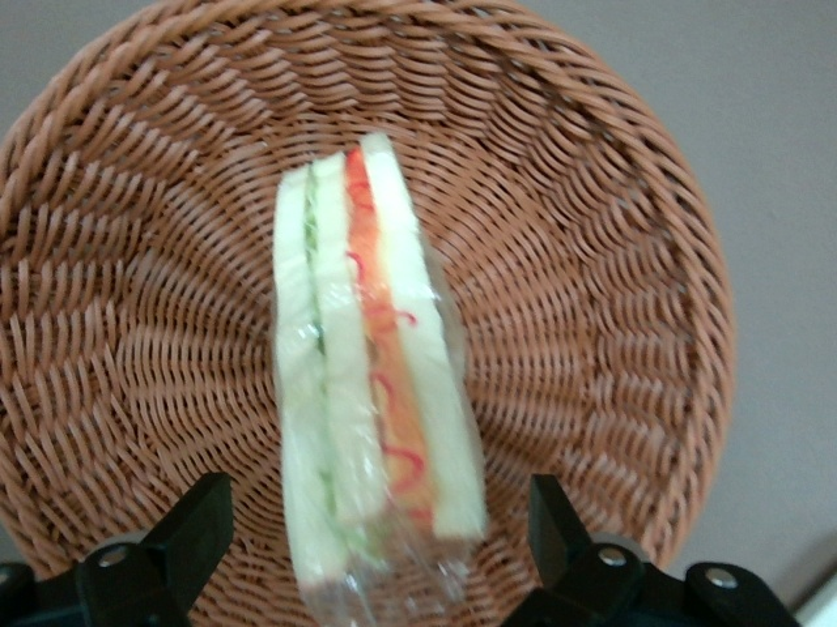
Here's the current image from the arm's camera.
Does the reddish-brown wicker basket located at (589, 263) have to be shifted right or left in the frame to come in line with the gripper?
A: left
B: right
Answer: A
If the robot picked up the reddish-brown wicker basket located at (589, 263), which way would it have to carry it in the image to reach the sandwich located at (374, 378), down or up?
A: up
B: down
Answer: B
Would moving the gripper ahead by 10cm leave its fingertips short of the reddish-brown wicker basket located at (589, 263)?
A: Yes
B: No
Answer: B
